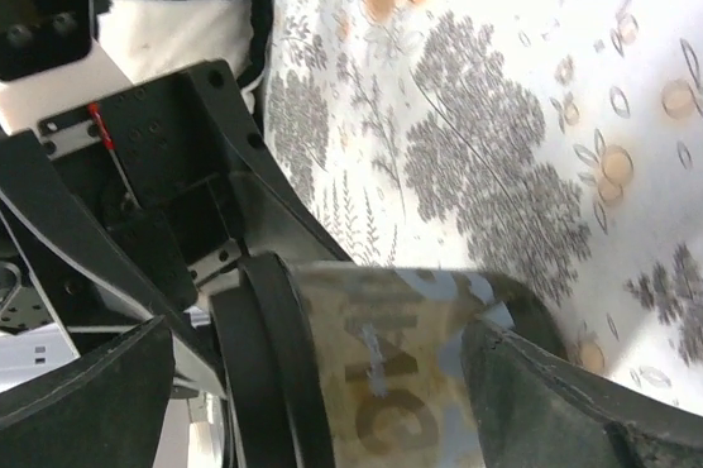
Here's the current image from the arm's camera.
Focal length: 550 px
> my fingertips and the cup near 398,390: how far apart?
~30 mm
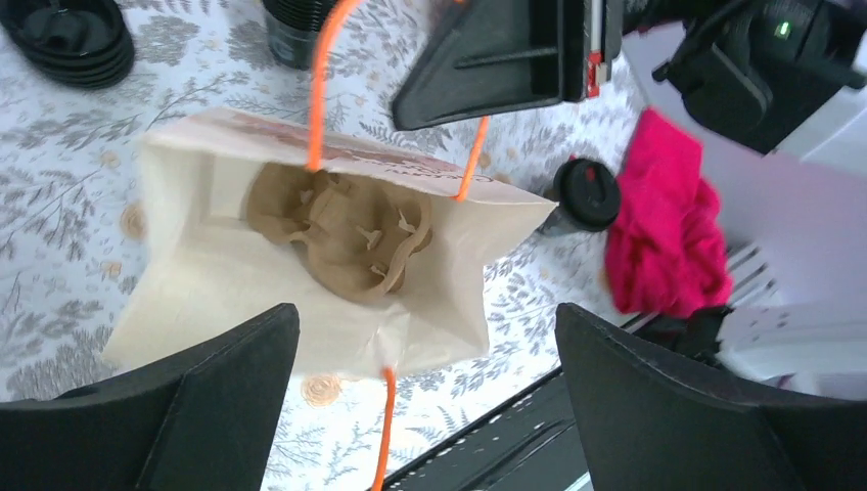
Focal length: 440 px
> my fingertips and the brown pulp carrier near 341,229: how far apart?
~246 mm
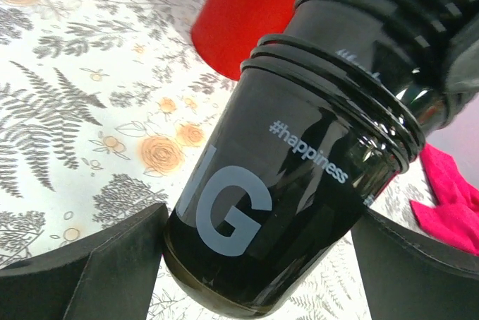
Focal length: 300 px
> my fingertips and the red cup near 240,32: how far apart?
~248 mm
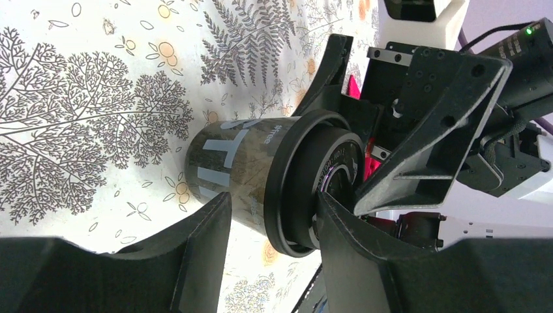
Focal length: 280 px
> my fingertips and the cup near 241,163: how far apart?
~29 mm
